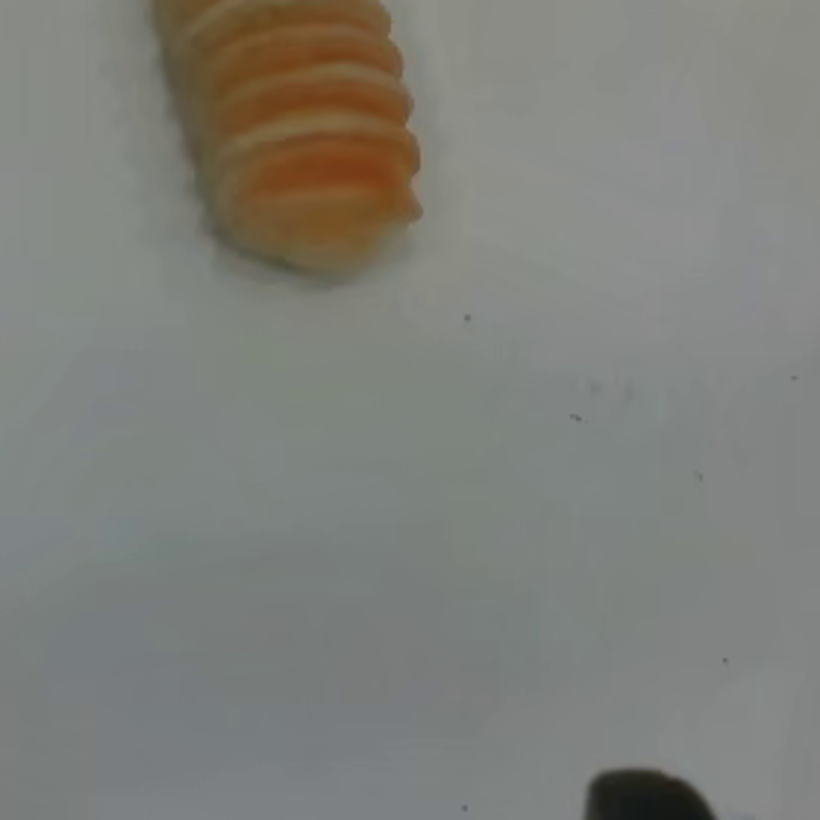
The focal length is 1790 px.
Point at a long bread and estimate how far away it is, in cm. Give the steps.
Location: (280, 54)
Edge pixels: (168, 81), (389, 20)
Size in pixels = sqrt((389 - 168)^2 + (81 - 20)^2) = 229 px
Real size ≈ 6.1 cm
Depth = focal length * real size / size in pixels = 1790 * 6.1 / 229 = 47.7 cm
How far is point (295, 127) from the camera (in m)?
0.449
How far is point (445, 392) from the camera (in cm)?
46.7
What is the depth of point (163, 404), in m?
0.466
